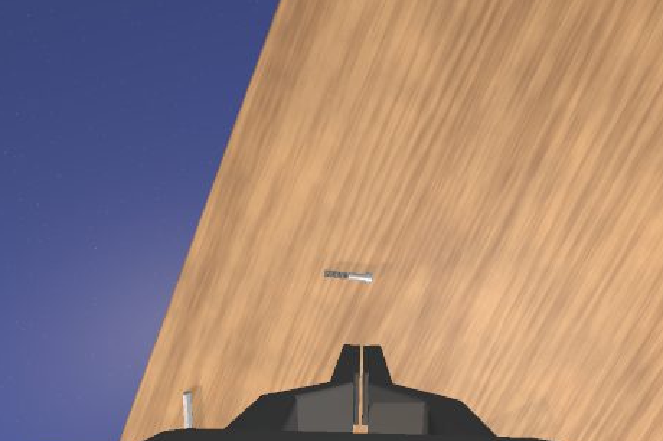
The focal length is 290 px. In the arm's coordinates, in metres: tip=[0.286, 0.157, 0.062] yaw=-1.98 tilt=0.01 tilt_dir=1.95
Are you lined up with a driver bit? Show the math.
Driver bit: pixel (188, 410)
Going straight down, the gripper lands at: (365, 273)
Offset right in the image ≈ -0.156 m
Offset up in the image ≈ -0.129 m
Image right, in the arm's axes = (cos(yaw), sin(yaw)) = (cos(-1.98), sin(-1.98)) = (-0.398, -0.917)
Image up, in the arm's axes = (-sin(yaw), cos(yaw)) = (0.917, -0.398)
Move = offset right × image right + offset up × image up = -0.156 × (-0.398, -0.917) + (-0.129) × (0.917, -0.398) = (-0.056, 0.194) m
New position = tip + move = (0.286, 0.157) + (-0.056, 0.194) = (0.230, 0.351) m
Distance to move = √((-0.056)² + 0.194²) = 0.202 m
Lined up (within 0.02 m)? 0.202 ≥ 0.02, so no
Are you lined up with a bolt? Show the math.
Bolt: pixel (350, 275)
Going straight down, the gripper lands at: (365, 273)
Offset right in the image ≈ -0.012 m
Offset up in the image ≈ -0.001 m
Image right, in the arm's axes = (cos(yaw), sin(yaw)) = (cos(-1.98), sin(-1.98)) = (-0.398, -0.917)
Image up, in the arm's axes = (-sin(yaw), cos(yaw)) = (0.917, -0.398)
Move = offset right × image right + offset up × image up = -0.012 × (-0.398, -0.917) + (-0.001) × (0.917, -0.398) = (0.004, 0.011) m
New position = tip + move = (0.286, 0.157) + (0.004, 0.011) = (0.290, 0.168) m
Distance to move = √(0.004² + 0.011²) = 0.012 m
Lined up (within 0.02 m)? 0.012 < 0.02, so yes
